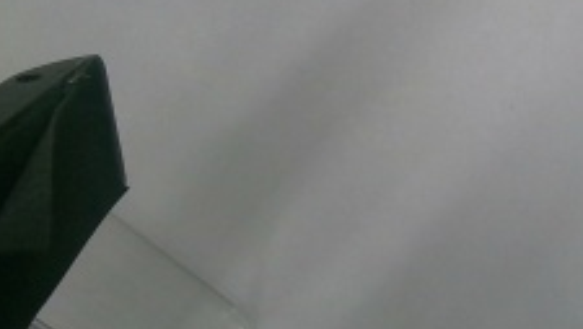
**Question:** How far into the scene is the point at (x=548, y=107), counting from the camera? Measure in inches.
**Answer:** 7.5 in

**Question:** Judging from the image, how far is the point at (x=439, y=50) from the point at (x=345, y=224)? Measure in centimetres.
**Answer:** 6.7 cm

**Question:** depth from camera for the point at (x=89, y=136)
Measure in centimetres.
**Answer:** 8.7 cm

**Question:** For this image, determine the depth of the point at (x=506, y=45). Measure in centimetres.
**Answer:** 18.5 cm

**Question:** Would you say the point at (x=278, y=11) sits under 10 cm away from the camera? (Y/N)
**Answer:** N

